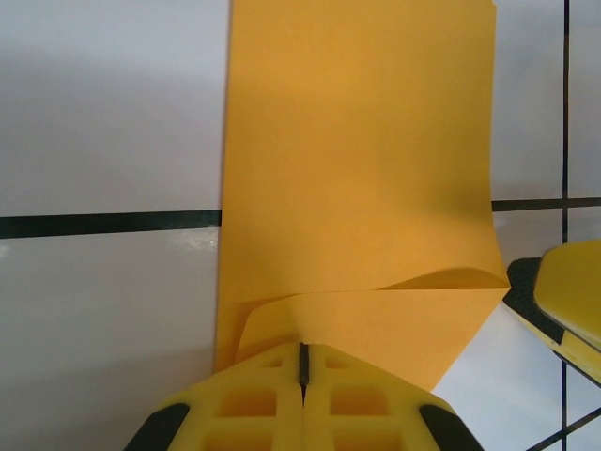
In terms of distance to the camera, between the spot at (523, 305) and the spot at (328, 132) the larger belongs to the spot at (523, 305).
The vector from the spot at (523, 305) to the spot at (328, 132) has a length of 86 mm.
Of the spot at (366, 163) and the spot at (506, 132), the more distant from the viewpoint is the spot at (506, 132).
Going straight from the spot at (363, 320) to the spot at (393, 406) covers 41 mm.
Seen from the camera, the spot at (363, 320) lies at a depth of 106 mm.
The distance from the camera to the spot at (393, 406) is 65 mm.
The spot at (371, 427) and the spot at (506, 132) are 122 mm apart.
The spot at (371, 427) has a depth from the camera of 57 mm.
